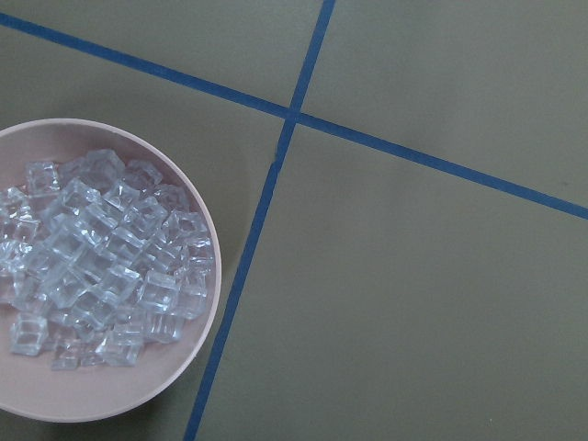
How much farther from the camera is the point at x=60, y=52 than the point at x=88, y=417, in centimetres? Estimated 8.2 cm.
Can you tell how far the point at x=145, y=352 is from the camera, in centimetres? About 33.6 cm.
Compute the depth of the point at x=115, y=409 in camera coordinates. Measure in centimetres. Roughly 29.0 cm.
What distance is the point at x=254, y=313 from the camera at, in centimetres? It's roughly 38.5 cm from the lens.
depth check: the point at x=186, y=186 beyond the point at x=512, y=388? Nope
What's the as-the-crow-flies distance from the point at x=254, y=313 to the point at x=186, y=186, in centimetres? ~14.5 cm
